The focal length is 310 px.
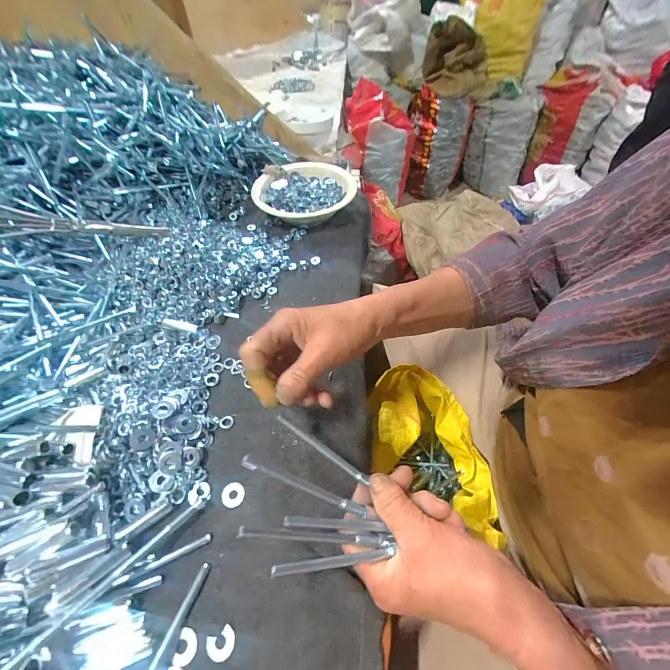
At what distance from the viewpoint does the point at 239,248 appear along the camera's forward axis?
1.521ft

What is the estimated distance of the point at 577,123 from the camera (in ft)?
4.535

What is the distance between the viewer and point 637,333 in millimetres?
193

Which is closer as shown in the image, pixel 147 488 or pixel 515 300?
pixel 147 488

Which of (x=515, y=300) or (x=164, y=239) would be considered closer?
(x=515, y=300)

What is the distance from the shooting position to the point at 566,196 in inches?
29.69

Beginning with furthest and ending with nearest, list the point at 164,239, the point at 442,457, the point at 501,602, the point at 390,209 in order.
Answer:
the point at 390,209, the point at 442,457, the point at 164,239, the point at 501,602

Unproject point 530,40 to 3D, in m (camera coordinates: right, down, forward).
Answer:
(0.951, -1.436, 1.523)

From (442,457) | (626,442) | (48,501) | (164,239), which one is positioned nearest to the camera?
(626,442)

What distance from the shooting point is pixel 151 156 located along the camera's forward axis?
0.535 metres

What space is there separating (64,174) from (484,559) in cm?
73.8

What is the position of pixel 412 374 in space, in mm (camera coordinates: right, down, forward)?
(107, 55, 434)

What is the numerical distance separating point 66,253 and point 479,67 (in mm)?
1735

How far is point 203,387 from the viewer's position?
0.334 metres

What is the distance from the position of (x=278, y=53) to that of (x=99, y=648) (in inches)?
77.98

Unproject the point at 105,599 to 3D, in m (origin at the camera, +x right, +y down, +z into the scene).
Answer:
(-0.160, 0.185, 0.218)

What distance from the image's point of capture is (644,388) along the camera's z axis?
7.66 inches

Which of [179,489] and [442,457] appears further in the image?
[442,457]

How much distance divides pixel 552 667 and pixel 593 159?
201.0cm

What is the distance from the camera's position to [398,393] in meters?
0.437

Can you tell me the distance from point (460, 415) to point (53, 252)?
61.9 cm

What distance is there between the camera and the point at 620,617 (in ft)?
0.528

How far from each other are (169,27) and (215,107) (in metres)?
0.139
